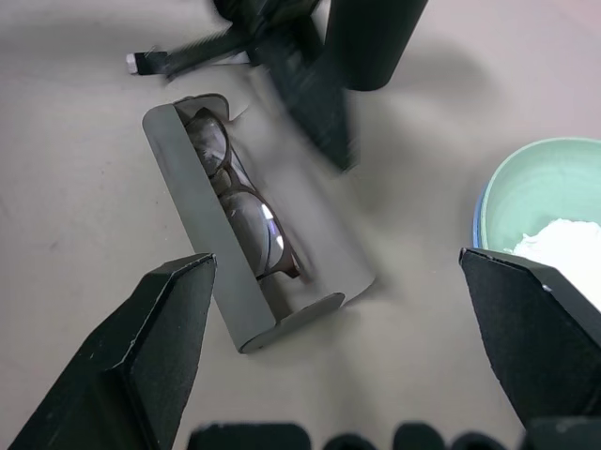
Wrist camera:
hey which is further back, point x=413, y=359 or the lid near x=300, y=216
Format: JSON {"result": "lid near x=300, y=216"}
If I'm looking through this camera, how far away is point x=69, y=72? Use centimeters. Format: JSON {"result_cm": 27.1}
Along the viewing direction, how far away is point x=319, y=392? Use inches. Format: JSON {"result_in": 7.1}
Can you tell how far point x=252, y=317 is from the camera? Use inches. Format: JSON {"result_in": 6.6}
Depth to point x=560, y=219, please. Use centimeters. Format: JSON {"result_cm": 23.9}
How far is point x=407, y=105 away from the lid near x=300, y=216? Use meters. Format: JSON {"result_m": 0.142}
